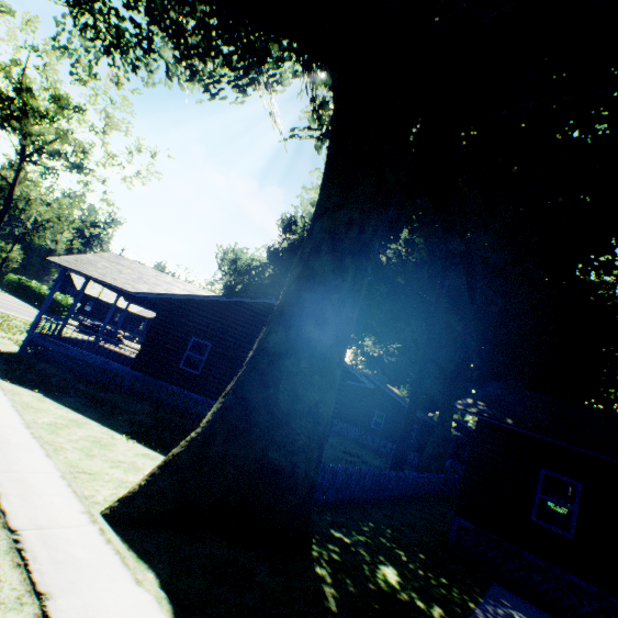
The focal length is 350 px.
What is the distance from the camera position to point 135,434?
427 inches

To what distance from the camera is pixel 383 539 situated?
10694mm

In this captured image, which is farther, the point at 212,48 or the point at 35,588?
the point at 212,48

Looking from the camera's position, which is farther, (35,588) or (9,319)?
(9,319)

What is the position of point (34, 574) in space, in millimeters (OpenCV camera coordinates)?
(-3284, 3174, 4170)

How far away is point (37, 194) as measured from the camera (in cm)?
2898

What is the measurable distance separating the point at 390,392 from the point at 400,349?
14.3 feet

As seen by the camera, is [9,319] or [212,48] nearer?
[212,48]

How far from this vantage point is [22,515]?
508 centimetres

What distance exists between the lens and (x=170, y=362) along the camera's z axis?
16.9 m

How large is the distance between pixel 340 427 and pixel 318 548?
95.4ft

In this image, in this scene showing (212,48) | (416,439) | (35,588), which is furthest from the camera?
(416,439)

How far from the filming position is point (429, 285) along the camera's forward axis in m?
23.7

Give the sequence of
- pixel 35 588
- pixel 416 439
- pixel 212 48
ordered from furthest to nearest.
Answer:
pixel 416 439, pixel 212 48, pixel 35 588

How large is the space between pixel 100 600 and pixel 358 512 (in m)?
9.85

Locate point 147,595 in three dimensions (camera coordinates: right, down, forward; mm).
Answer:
(-2094, 3705, 4593)

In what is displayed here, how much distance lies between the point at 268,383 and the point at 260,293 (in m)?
24.8

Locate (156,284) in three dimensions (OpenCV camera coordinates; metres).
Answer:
(-8.51, -1.35, 19.15)

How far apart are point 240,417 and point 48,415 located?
6247 mm

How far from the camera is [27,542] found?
15.1 feet

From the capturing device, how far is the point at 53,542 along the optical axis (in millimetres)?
4806

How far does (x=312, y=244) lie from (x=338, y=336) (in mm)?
2481

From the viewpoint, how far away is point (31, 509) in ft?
17.3
